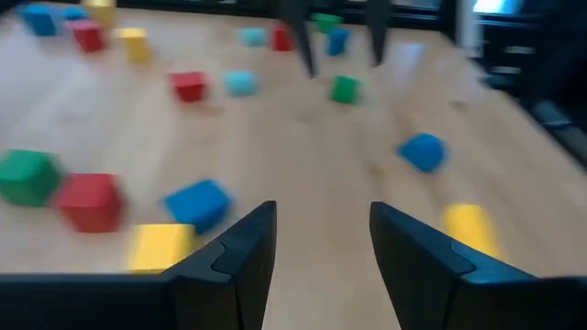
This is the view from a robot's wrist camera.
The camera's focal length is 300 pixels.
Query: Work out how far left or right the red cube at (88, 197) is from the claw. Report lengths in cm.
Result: Maybe 14.5 cm to the left.
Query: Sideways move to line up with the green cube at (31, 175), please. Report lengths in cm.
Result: I'd say 19.3 cm to the left.
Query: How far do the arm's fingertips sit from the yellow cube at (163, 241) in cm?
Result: approx 11.3 cm
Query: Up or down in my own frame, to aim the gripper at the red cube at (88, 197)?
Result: In the end effector's frame, the vertical direction toward the red cube at (88, 197) is down.
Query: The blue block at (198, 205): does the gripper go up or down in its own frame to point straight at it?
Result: In the gripper's own frame, the vertical direction toward the blue block at (198, 205) is down.
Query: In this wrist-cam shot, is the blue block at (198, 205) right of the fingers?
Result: no
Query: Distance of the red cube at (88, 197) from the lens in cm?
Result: 19.2 cm, roughly.
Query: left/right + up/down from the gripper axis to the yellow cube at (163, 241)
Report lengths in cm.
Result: It's 8.9 cm to the left and 4.6 cm down in the gripper's frame.
